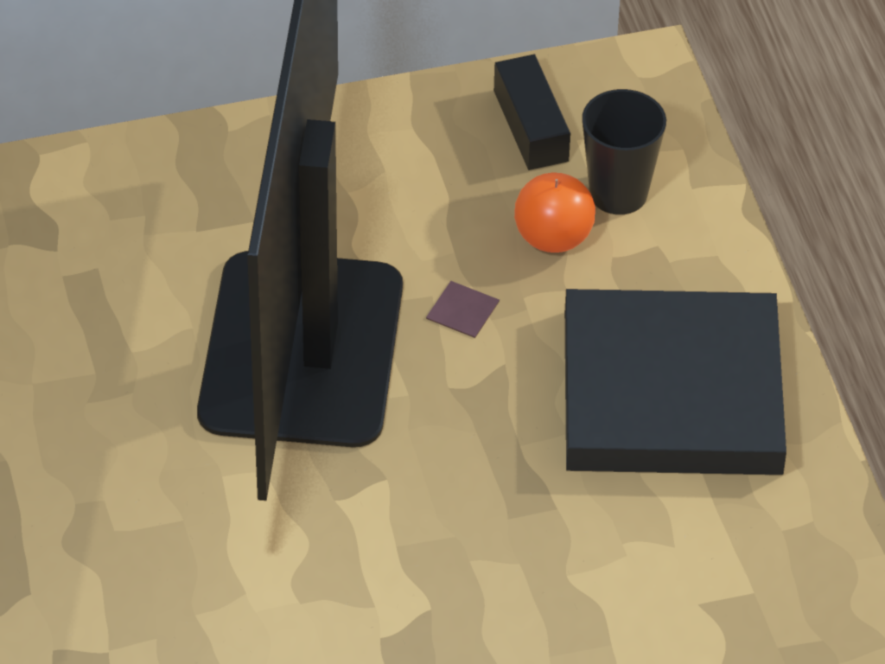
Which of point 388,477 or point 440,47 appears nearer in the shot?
point 388,477

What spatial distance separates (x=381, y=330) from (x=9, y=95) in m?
0.635

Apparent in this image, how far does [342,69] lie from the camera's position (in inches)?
151.06

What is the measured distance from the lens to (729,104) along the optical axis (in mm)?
4375

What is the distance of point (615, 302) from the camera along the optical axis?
330.3 centimetres

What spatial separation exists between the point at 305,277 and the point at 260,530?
22.8 cm

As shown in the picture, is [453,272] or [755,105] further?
[755,105]

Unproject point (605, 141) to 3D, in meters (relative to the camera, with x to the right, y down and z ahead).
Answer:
(0.156, -0.182, 3.420)

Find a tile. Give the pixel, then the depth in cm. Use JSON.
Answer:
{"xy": [462, 309], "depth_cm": 333.7}

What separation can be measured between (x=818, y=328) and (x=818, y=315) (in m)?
0.021

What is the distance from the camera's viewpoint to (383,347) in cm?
329.5

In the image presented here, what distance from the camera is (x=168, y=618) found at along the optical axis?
10.188ft

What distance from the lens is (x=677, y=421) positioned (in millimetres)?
3212

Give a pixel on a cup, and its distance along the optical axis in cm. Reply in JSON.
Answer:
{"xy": [621, 148], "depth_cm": 333.5}

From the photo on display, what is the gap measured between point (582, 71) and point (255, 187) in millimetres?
357

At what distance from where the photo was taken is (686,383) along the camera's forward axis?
324.1 cm

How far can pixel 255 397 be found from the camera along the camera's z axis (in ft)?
9.693

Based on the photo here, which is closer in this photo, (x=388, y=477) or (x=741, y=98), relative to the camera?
(x=388, y=477)

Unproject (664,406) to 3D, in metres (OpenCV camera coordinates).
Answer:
(0.200, 0.067, 3.223)
